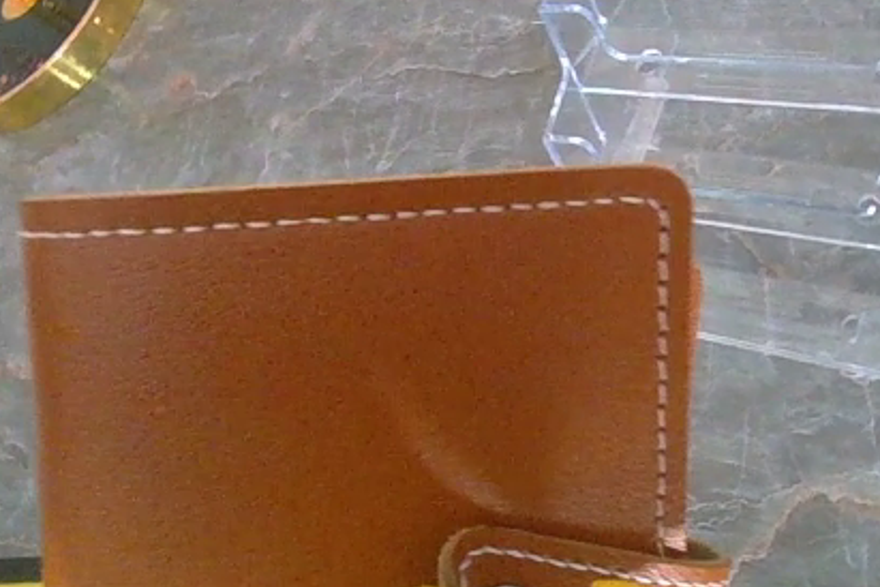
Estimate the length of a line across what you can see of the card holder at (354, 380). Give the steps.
True size: about 7.0 cm
Edges: (40, 458), (687, 415)
Size in the image = sqrt((687 - 40)^2 + (458 - 415)^2) = 648 px
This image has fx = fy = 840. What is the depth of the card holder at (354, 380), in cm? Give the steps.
Distance from the camera = focal length * true size / size in the image = 840 * 7.0 / 648 = 9.1 cm
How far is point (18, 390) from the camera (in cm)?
37.2
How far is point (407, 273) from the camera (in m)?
0.087
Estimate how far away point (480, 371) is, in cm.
8.9
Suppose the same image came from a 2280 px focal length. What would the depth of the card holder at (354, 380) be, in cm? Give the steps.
Distance from the camera = focal length * true size / size in the image = 2280 * 7.0 / 648 = 24.6 cm
